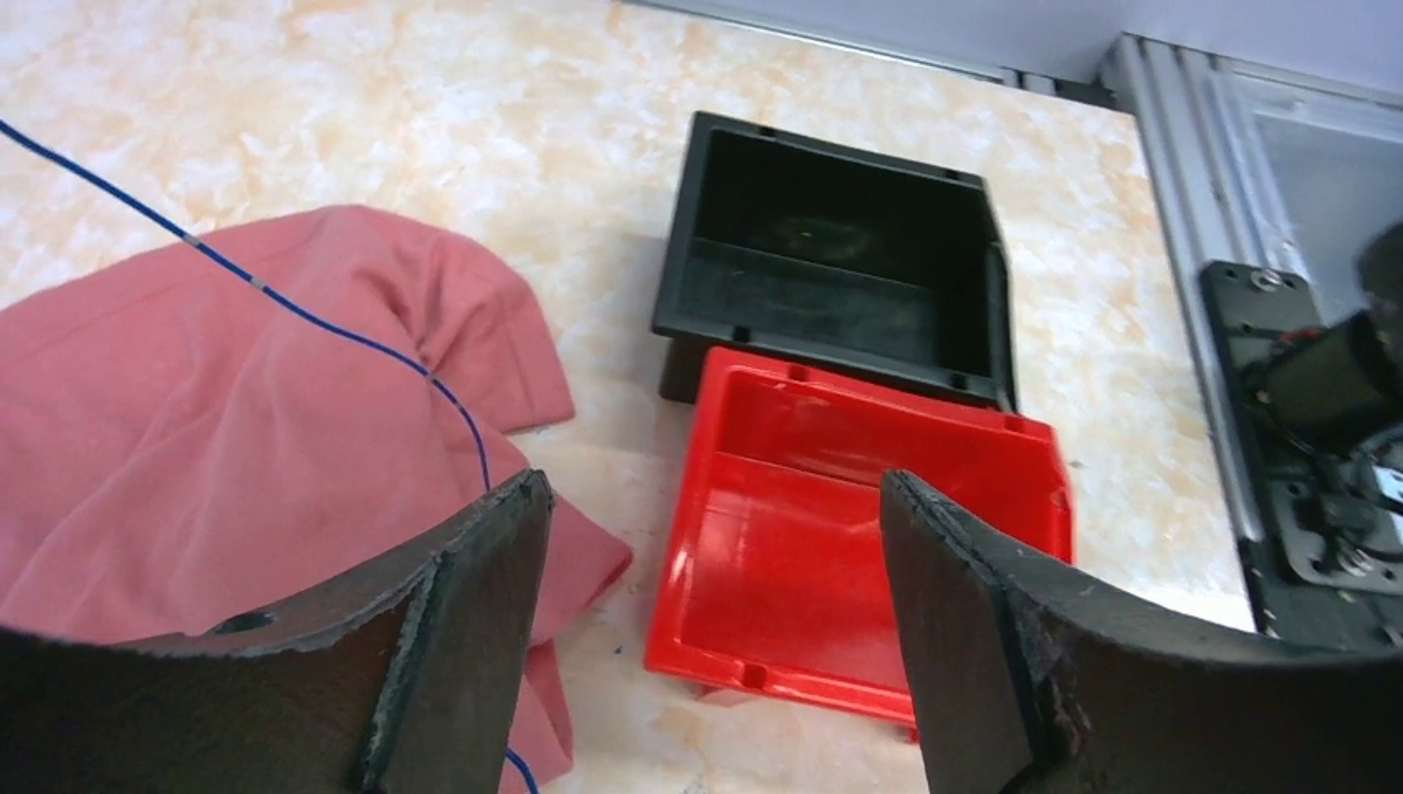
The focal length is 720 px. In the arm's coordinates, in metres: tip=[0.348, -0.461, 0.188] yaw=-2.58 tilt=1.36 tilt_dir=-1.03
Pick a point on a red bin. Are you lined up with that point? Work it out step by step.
Red bin: at (861, 414)
Spot straight below the gripper: (683, 590)
Error right in the picture ≈ 0.069 m
Error up in the picture ≈ 0.075 m
Picture right, in the arm's axes = (cos(yaw), sin(yaw)) = (cos(-2.58), sin(-2.58)) = (-0.846, -0.533)
Picture up, in the arm's axes = (-sin(yaw), cos(yaw)) = (0.533, -0.846)
Move = error right * picture right + error up * picture up = 0.069 * (-0.846, -0.533) + 0.075 * (0.533, -0.846) = (-0.018, -0.100) m
New position = tip + move = (0.348, -0.461) + (-0.018, -0.100) = (0.330, -0.561) m
Length of the move = sqrt((-0.018)^2 + (-0.100)^2) = 0.102 m
Lined up (within 0.02 m)? 0.102 >= 0.02, so no
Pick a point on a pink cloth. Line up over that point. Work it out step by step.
Pink cloth: at (197, 414)
Spot straight below the gripper: (683, 590)
Error right in the picture ≈ -0.201 m
Error up in the picture ≈ 0.078 m
Picture right, in the arm's axes = (cos(yaw), sin(yaw)) = (cos(-2.58), sin(-2.58)) = (-0.846, -0.533)
Picture up, in the arm's axes = (-sin(yaw), cos(yaw)) = (0.533, -0.846)
Move = error right * picture right + error up * picture up = -0.201 * (-0.846, -0.533) + 0.078 * (0.533, -0.846) = (0.212, 0.041) m
New position = tip + move = (0.348, -0.461) + (0.212, 0.041) = (0.560, -0.420) m
Length of the move = sqrt(0.212^2 + 0.041^2) = 0.216 m
Lined up to begin with (within 0.02 m)? 0.216 >= 0.02, so no
